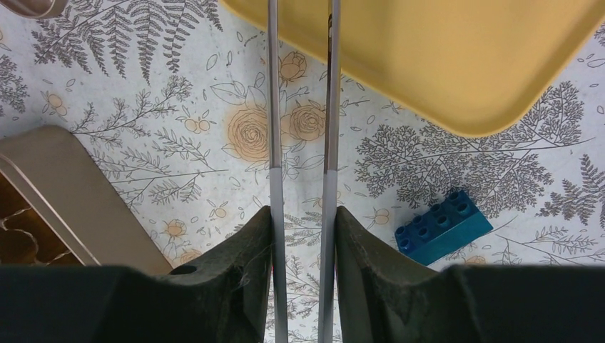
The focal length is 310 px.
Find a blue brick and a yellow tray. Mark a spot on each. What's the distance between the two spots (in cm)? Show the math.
Blue brick: pixel (441, 230), depth ≈ 21.8 cm
Yellow tray: pixel (463, 57), depth ≈ 19.3 cm
Gap across the image ≈ 11.3 cm
Depth gap = 21.8 − 19.3 = 2.5 cm
Total distance = √(gap across the image² + depth gap²) = √(11.3² + 2.5²) = 11.6 cm
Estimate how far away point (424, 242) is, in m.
0.222
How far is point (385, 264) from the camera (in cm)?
7.9
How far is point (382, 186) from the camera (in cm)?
23.9
